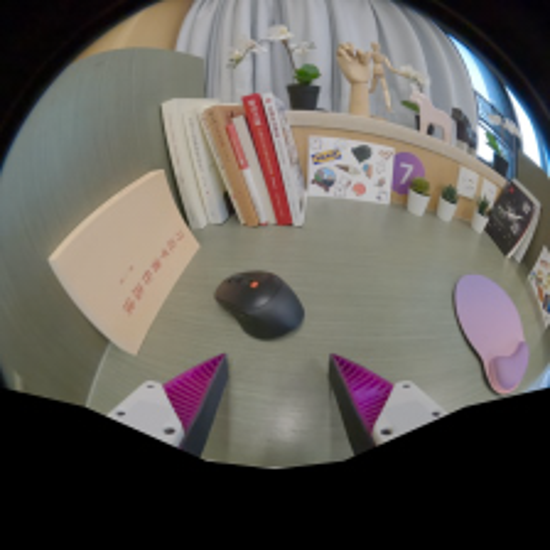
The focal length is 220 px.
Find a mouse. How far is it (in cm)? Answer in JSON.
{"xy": [266, 308], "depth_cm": 21.0}
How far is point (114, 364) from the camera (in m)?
0.189
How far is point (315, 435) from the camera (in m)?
0.144
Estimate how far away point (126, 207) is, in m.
0.208
